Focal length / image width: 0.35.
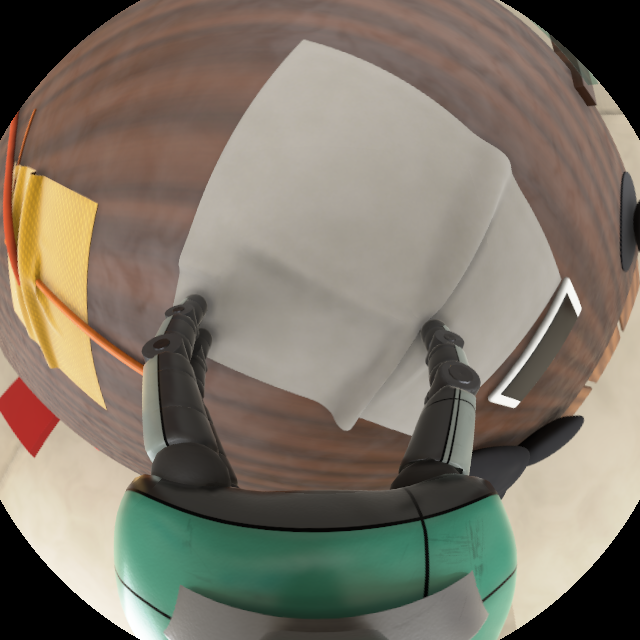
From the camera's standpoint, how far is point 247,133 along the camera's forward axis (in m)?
0.081

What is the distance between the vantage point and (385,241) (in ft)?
0.363

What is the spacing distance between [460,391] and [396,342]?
70mm

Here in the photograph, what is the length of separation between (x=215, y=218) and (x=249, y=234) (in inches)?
0.90

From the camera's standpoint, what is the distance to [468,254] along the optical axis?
4.01 inches

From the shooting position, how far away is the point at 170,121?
0.071 meters

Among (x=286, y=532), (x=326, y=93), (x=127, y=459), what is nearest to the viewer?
(x=286, y=532)

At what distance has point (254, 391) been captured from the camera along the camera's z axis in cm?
15.9

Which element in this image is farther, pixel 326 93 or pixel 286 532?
pixel 326 93

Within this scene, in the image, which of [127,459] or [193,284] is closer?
[193,284]

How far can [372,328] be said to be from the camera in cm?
13.4

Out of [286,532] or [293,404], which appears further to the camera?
[293,404]

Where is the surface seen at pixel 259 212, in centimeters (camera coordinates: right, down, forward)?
(-3.1, -5.6, 10.2)

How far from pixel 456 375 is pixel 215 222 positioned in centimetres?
13.7

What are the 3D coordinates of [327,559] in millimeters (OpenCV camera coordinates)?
(1, 30, 16)

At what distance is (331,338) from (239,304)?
0.197 feet

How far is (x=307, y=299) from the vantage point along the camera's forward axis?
125mm

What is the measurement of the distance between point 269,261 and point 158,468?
0.336 feet

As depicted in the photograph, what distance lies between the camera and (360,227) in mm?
107

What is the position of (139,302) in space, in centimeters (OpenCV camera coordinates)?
(-13.1, -1.3, 12.3)

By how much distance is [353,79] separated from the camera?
0.067 meters

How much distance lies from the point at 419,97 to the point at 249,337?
0.596 feet

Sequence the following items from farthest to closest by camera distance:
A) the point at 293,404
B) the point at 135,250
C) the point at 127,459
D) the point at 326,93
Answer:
1. the point at 127,459
2. the point at 293,404
3. the point at 135,250
4. the point at 326,93
